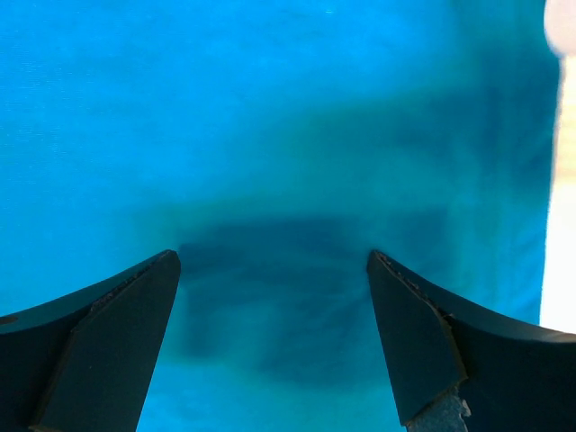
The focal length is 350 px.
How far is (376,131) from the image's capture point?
134 mm

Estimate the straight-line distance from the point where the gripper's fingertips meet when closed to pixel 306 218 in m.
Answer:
0.023

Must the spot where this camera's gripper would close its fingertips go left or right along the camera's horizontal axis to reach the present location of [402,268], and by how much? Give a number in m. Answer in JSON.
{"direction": "right", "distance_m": 0.046}

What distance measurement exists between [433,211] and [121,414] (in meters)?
0.129

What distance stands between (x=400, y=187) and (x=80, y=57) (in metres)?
0.133

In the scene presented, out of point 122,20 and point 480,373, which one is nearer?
point 480,373

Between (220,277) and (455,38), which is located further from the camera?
(220,277)

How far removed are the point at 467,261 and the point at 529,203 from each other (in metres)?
0.033

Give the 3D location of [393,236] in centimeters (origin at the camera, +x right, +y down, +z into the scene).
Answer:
(4.4, 0.6, 14.6)

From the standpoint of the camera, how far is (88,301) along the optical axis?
8.9cm

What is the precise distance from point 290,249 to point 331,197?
28 millimetres

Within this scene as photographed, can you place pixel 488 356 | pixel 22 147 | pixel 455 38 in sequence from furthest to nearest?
1. pixel 22 147
2. pixel 455 38
3. pixel 488 356

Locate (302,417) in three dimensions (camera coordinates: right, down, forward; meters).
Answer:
(0.007, 0.098, 0.176)

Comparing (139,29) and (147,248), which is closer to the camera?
(139,29)

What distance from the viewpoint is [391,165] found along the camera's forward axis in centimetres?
13.7

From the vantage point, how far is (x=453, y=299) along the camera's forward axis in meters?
0.094

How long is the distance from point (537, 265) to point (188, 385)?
169 millimetres

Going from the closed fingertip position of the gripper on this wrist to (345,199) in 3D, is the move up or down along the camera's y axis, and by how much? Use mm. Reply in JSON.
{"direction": "up", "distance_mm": 25}

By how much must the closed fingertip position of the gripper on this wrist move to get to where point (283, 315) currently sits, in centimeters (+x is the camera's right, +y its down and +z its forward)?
(0.4, 2.6, 1.0)

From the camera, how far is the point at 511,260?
146 mm

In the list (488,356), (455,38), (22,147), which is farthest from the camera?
(22,147)

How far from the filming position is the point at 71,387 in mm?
77

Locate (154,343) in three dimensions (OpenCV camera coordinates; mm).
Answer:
(-47, 43, 124)

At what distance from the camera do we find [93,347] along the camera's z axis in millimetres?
85

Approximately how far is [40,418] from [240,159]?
0.327 feet

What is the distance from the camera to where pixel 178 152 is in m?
0.140

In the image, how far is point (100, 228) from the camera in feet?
0.498
